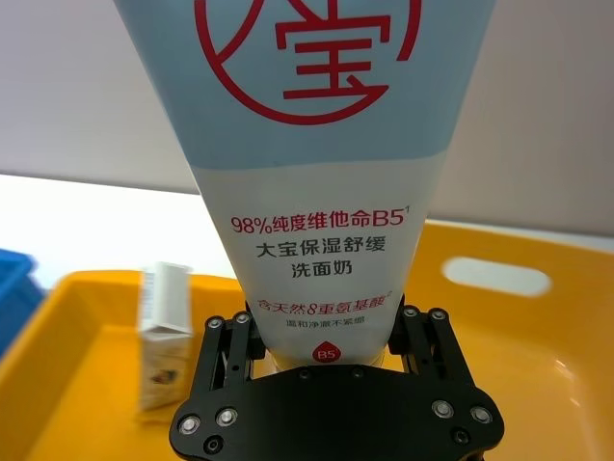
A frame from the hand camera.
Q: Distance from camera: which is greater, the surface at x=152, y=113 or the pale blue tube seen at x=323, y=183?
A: The surface at x=152, y=113, it's more distant.
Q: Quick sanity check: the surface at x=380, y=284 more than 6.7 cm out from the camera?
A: yes
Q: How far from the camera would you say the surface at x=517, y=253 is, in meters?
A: It's 0.292 m away.
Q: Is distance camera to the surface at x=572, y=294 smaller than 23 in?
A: yes
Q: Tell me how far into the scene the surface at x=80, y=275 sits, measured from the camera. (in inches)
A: I'd estimate 13.0 in.
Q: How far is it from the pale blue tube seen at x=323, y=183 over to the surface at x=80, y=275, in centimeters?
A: Close to 32.2 cm.
